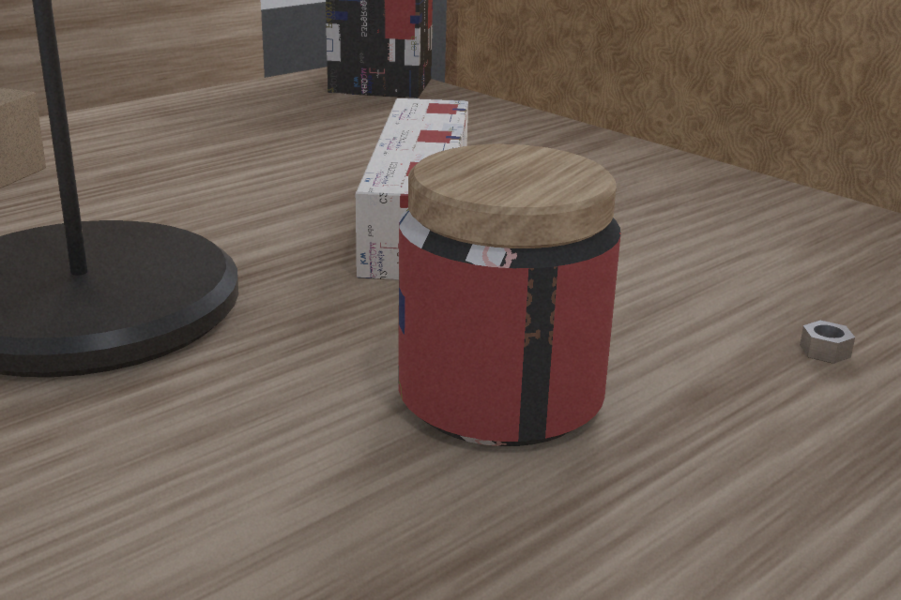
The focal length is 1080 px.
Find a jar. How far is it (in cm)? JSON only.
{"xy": [506, 292], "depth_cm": 36.9}
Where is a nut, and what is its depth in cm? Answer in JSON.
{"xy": [827, 341], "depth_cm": 46.5}
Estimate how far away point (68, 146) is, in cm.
46.5
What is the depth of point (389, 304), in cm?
51.1
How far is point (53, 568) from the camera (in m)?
0.33
